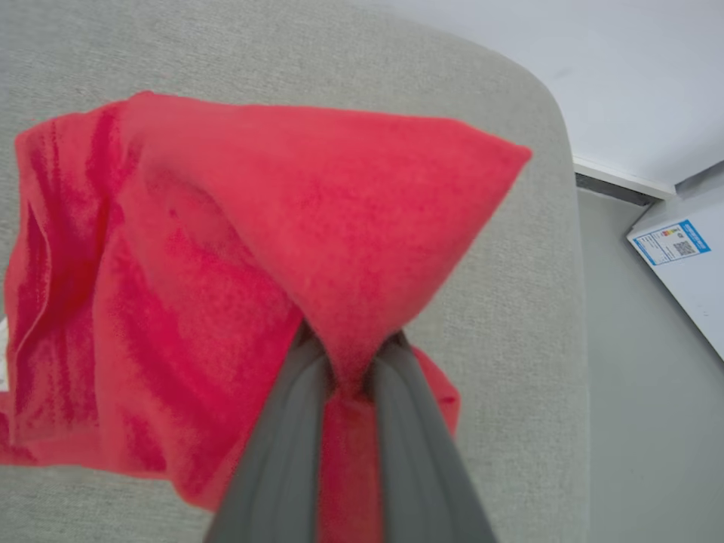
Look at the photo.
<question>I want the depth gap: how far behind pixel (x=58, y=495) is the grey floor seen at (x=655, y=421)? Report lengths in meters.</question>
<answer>0.544</answer>
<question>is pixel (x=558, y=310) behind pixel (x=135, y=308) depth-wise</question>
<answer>Yes.</answer>
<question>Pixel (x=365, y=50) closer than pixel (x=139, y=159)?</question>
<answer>No.</answer>
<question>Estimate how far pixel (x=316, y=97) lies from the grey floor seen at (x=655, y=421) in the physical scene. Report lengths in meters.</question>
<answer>0.841</answer>
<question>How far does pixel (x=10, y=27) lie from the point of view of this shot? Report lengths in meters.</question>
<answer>0.200</answer>
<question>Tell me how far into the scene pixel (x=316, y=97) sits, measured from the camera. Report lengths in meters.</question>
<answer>0.246</answer>
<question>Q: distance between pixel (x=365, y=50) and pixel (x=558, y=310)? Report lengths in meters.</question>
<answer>0.235</answer>
